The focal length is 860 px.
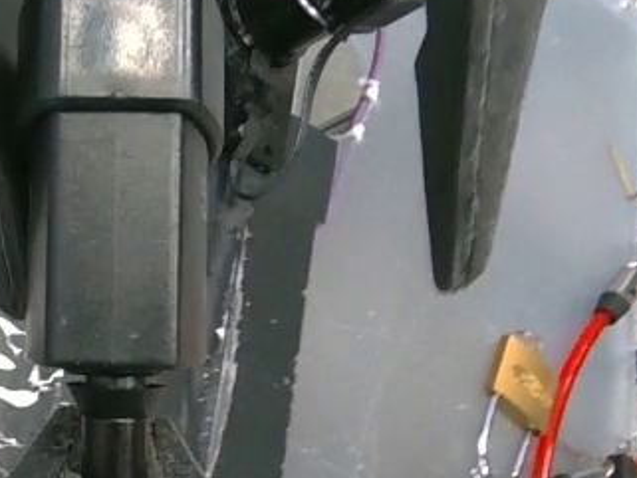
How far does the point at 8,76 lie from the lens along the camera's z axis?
12.0cm

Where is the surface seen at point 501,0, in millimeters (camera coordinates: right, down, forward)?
(21, -28, 113)

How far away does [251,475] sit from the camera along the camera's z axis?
1.620 ft

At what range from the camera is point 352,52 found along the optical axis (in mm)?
645

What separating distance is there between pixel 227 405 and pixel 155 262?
1.334 ft

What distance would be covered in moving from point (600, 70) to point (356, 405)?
484 millimetres

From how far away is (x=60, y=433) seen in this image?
0.121m

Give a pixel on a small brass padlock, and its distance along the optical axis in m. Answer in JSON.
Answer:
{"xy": [522, 379], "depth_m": 0.679}

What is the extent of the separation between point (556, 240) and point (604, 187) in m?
0.106

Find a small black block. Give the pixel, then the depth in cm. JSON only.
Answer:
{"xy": [120, 161], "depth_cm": 10.2}

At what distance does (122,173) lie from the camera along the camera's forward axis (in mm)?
101

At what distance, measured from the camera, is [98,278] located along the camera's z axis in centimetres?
9.9

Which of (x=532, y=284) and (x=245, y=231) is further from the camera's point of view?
(x=532, y=284)

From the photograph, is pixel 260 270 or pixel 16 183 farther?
pixel 260 270

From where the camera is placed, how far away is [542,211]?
2.541ft

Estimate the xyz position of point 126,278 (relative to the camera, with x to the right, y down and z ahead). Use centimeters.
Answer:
(-2.3, 0.5, 10.0)

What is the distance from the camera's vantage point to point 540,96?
0.815 m

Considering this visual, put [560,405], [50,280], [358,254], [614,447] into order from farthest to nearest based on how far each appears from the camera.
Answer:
[614,447], [560,405], [358,254], [50,280]
